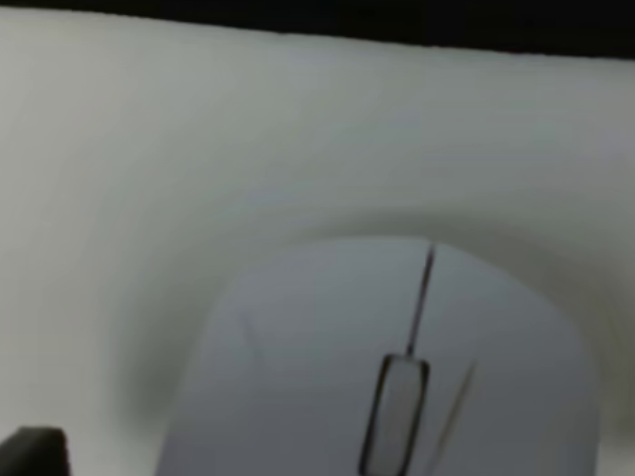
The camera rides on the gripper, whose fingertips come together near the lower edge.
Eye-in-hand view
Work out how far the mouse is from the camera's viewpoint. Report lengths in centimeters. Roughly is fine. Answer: roughly 13 centimetres
